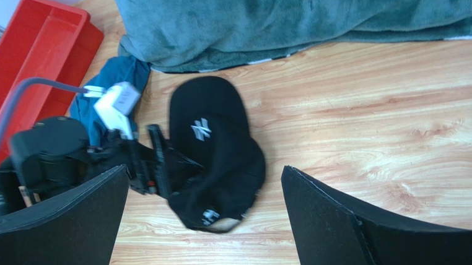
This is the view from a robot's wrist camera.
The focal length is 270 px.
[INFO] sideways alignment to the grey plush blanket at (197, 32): Left by 0.013 meters
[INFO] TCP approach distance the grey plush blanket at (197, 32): 0.355 meters
